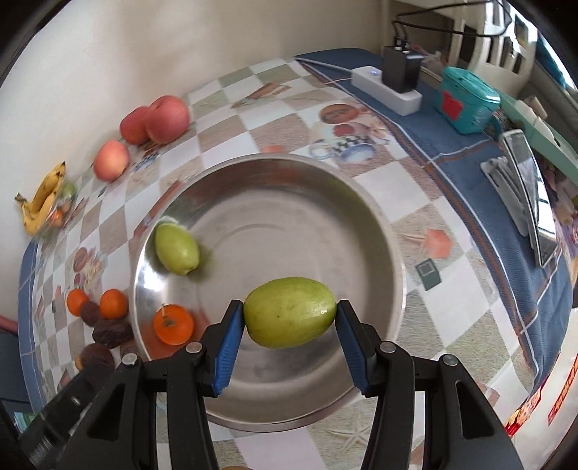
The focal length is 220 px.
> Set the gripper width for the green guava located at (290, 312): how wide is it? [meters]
0.048m
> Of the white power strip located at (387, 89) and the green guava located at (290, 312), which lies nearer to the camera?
The green guava
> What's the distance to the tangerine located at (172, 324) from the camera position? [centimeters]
15.4cm
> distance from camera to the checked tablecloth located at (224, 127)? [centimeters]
26.1cm
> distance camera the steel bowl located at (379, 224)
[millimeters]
153mm
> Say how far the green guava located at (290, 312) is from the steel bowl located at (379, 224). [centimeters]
9.7cm
